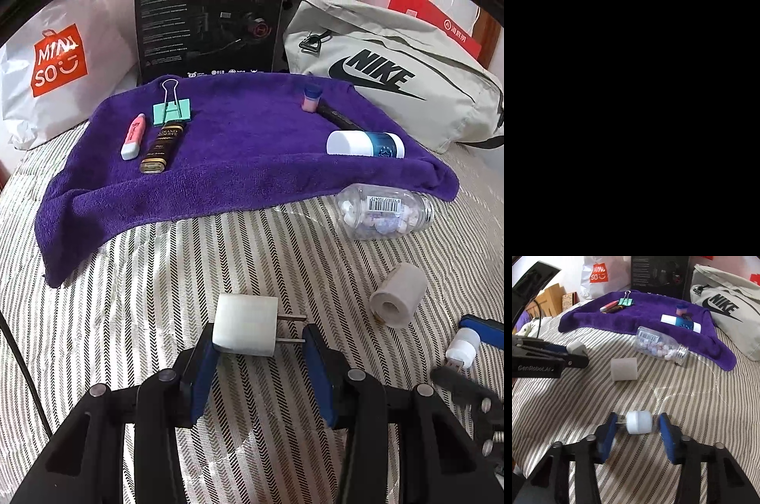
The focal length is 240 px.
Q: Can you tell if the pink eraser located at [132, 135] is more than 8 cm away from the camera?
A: Yes.
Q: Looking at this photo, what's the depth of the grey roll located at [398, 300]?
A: 11.2 cm.
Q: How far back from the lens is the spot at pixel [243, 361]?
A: 11.6 cm.
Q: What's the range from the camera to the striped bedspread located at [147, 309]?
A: 12.8 cm.
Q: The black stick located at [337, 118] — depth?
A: 23.7 cm.
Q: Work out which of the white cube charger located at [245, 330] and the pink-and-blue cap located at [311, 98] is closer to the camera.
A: The white cube charger.
